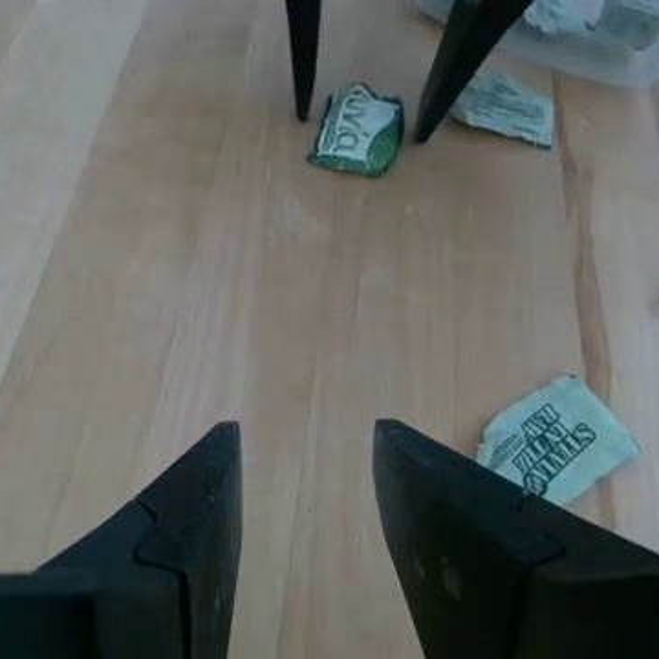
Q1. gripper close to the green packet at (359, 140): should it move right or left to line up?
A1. right

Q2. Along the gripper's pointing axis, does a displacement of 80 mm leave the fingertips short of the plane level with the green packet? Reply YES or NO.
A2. YES

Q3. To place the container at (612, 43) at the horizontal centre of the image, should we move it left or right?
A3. left

